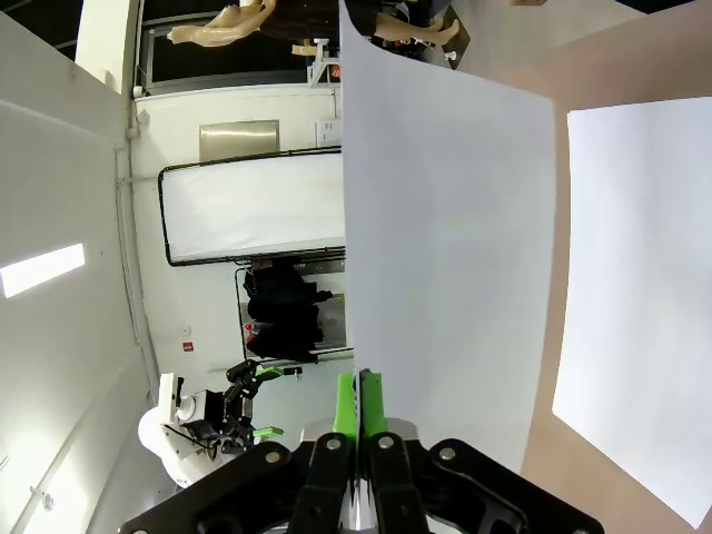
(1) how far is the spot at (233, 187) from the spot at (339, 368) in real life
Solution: 231 centimetres
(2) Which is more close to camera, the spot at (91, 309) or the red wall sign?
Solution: the spot at (91, 309)
